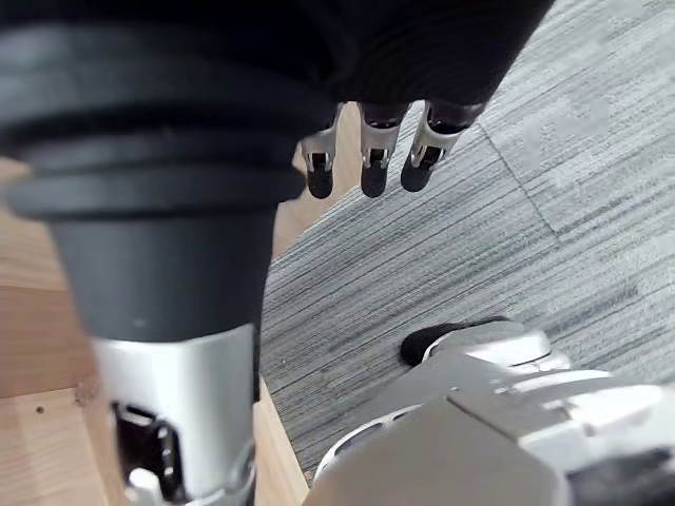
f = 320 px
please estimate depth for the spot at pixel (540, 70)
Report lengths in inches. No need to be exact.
The depth is 23 in.
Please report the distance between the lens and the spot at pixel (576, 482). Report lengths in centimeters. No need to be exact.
It's 8 cm away.
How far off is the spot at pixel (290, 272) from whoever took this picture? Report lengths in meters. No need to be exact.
It's about 0.66 m away.
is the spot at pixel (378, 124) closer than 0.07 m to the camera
No
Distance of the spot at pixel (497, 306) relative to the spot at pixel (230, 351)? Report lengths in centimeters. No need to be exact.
I'd say 58 cm.
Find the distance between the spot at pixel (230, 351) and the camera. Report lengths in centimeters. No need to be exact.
About 5 cm from the camera.
